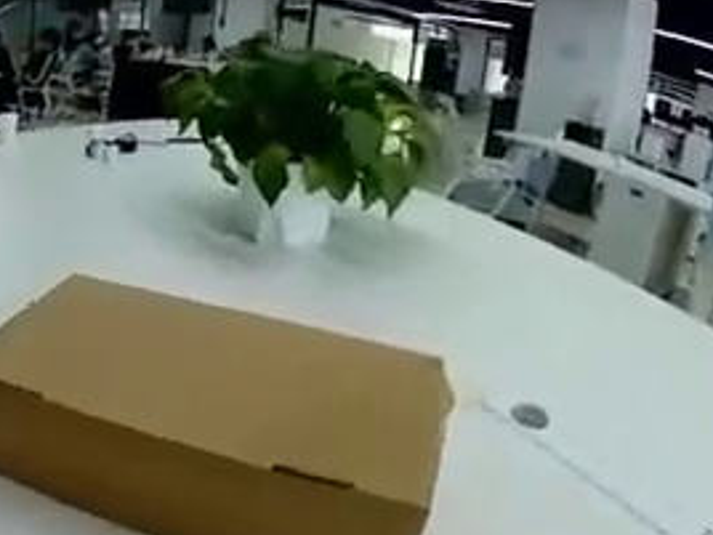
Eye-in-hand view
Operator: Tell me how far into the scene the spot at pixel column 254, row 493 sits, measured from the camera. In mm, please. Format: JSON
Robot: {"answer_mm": 265}
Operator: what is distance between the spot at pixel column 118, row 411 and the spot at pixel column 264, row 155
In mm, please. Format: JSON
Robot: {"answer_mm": 439}
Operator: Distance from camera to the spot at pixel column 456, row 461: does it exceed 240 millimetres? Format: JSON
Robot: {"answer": true}
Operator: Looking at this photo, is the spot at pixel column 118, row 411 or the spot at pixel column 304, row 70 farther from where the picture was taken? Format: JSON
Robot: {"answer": "spot at pixel column 304, row 70"}
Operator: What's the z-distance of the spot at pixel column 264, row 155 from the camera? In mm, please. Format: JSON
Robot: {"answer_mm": 658}
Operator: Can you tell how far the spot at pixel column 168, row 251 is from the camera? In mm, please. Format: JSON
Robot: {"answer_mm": 732}
